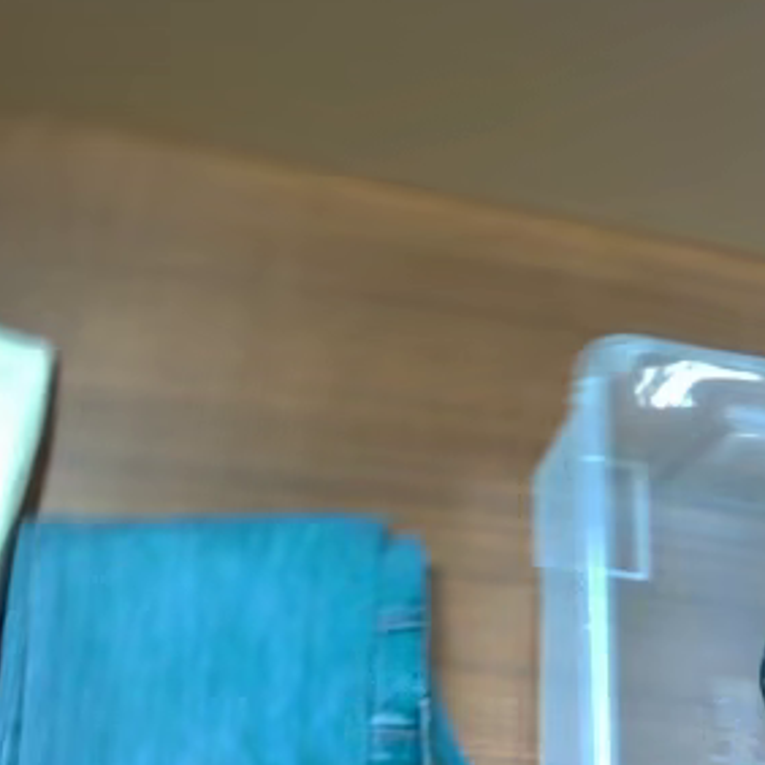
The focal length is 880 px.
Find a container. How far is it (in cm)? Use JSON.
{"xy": [752, 476], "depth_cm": 55.5}
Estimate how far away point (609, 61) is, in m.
0.535
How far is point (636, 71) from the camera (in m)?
0.539
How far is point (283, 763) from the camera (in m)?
0.429
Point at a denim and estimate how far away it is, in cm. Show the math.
Location: (215, 671)
Edges: (1, 661), (427, 661)
Span in the image = 427 - 1 = 426 px
Physical span ≈ 21.5 cm
Distance from the camera = focal length * physical span / span in the image = 880 * 21.5 / 426 = 44.4 cm
